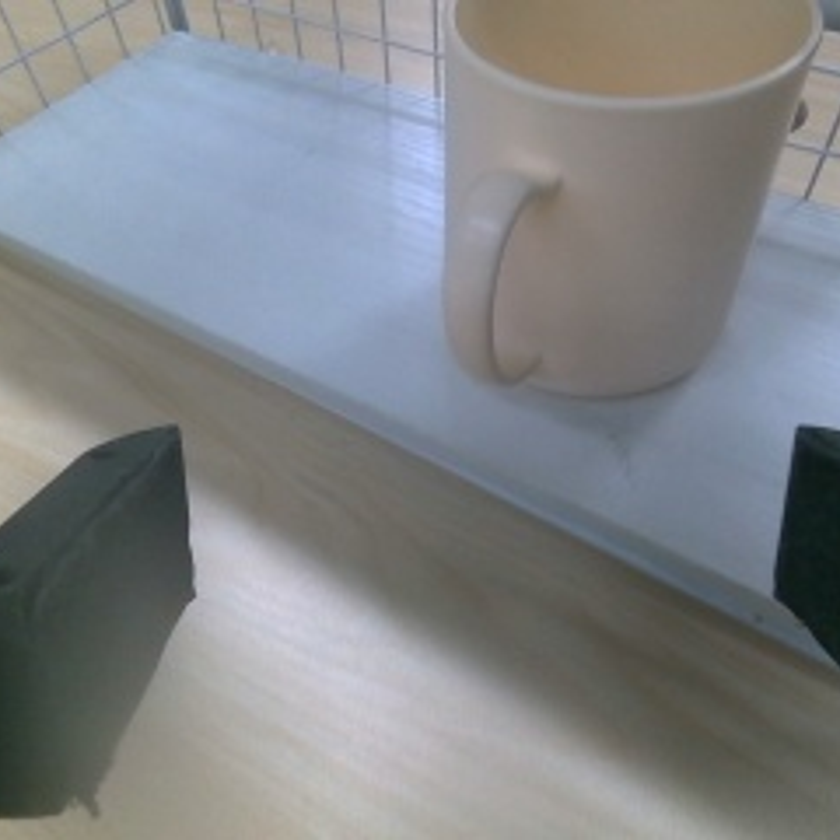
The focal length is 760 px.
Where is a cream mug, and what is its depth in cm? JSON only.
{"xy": [621, 187], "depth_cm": 15.5}
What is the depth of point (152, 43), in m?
0.377
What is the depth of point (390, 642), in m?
0.191
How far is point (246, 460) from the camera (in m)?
0.229
